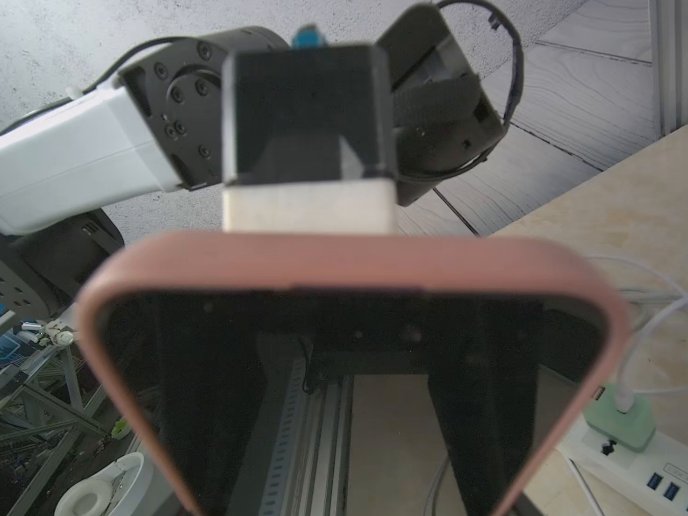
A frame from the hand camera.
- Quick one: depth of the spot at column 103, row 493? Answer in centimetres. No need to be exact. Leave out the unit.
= 60
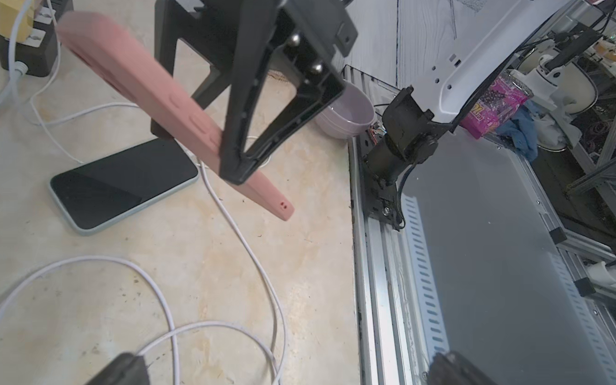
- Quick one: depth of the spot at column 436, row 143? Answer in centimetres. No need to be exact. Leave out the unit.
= 46
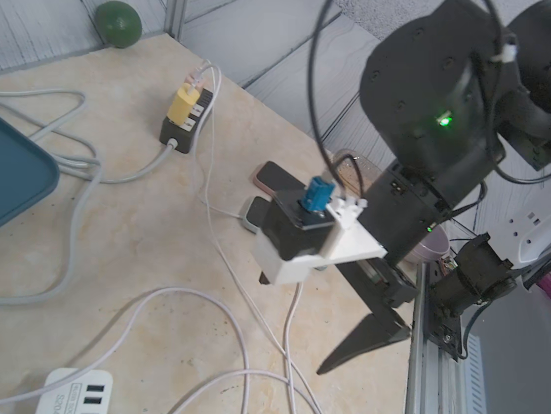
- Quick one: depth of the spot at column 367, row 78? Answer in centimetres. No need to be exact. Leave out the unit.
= 19
